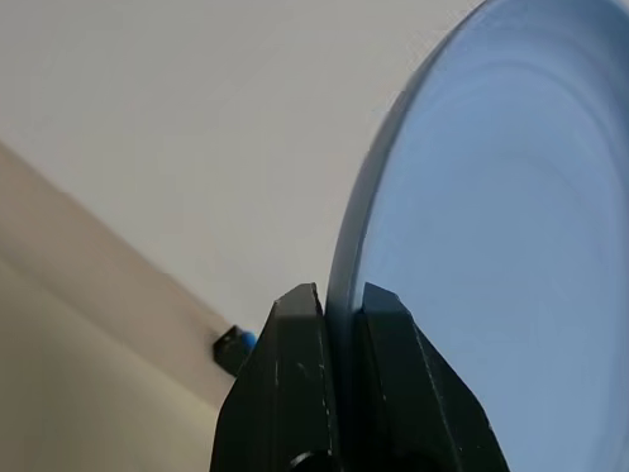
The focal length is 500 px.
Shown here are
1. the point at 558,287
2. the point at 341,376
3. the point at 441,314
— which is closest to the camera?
the point at 341,376

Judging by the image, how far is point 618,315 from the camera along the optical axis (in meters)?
0.192

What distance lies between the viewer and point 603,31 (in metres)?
0.162

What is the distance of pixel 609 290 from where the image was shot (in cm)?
18.9

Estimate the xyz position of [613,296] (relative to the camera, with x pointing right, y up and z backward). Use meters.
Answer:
(0.111, -0.023, -0.190)

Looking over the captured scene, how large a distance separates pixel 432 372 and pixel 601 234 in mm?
145

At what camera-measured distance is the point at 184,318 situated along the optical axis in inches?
24.25

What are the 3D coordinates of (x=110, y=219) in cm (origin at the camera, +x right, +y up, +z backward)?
(-26.3, 2.1, -62.9)

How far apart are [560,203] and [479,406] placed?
0.391ft

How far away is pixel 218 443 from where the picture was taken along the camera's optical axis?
0.062 metres

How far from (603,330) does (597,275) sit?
0.021 m

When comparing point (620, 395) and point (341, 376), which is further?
point (620, 395)

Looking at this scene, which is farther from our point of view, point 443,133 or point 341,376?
point 443,133

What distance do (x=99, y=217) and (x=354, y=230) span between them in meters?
0.607

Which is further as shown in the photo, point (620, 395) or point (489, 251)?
point (620, 395)

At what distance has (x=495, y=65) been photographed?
0.456 feet

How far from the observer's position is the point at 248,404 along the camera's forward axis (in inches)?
2.54

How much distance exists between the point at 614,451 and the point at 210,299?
58.6cm

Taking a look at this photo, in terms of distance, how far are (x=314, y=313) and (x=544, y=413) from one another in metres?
0.124

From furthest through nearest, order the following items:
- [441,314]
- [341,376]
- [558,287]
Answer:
[558,287] → [441,314] → [341,376]

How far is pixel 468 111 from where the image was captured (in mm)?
135

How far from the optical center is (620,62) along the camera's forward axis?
0.172 m

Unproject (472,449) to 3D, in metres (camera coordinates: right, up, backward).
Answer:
(0.020, -0.027, -0.063)
